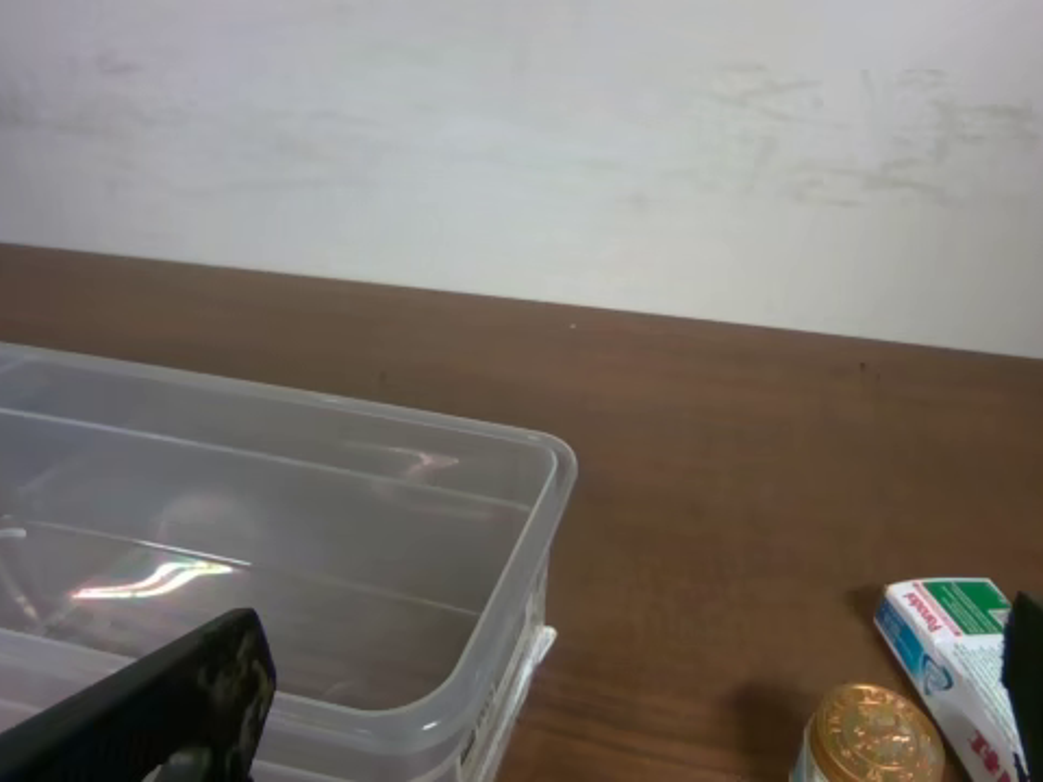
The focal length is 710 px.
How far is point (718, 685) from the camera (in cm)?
29.6
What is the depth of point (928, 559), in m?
0.374
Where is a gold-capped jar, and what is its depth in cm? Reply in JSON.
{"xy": [872, 741], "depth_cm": 22.0}
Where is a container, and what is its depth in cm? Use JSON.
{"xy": [148, 498], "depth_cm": 33.2}
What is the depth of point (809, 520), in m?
0.396
